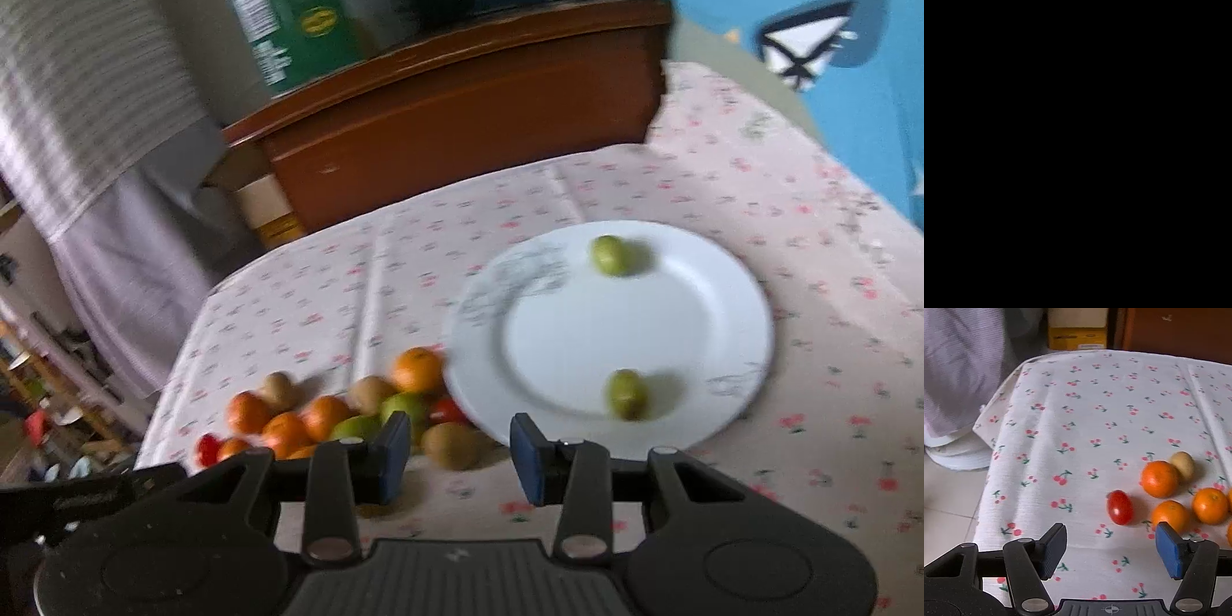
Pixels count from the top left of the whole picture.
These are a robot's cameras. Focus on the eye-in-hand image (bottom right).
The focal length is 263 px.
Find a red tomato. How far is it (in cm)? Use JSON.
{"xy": [1119, 507], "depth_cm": 20.6}
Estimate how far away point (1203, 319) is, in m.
0.365
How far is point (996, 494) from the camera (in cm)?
21.4
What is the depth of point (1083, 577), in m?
0.180
